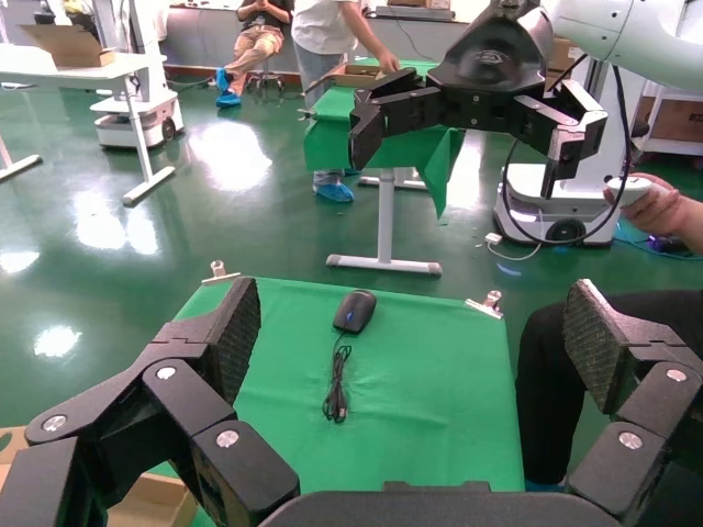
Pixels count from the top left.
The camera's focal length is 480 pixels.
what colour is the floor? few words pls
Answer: Glossy dark green
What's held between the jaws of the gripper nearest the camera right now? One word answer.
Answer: Nothing
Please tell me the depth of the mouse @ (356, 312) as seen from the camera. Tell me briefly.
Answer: I'd say 94cm.
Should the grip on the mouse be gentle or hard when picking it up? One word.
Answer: Gentle
